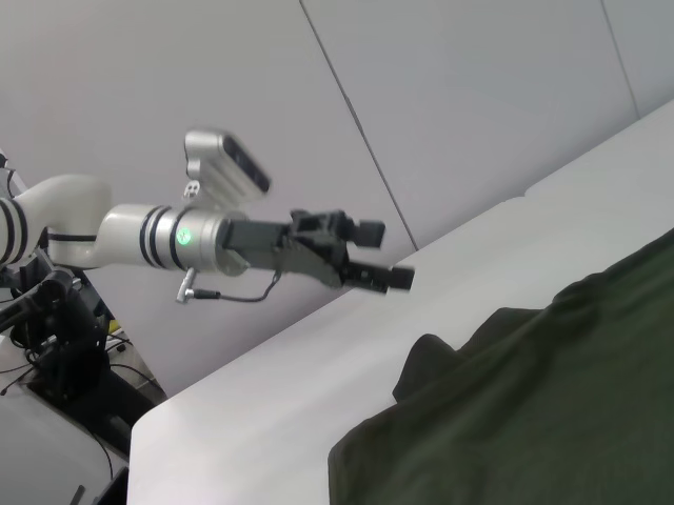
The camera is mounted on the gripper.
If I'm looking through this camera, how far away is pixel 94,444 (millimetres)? 1663 mm.
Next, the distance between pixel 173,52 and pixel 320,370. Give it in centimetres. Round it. 41 cm.
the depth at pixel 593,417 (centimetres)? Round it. 43 cm.
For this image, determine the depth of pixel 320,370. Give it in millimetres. 686 mm.
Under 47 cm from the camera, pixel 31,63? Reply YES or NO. NO.
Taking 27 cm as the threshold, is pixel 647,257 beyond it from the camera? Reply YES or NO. YES.
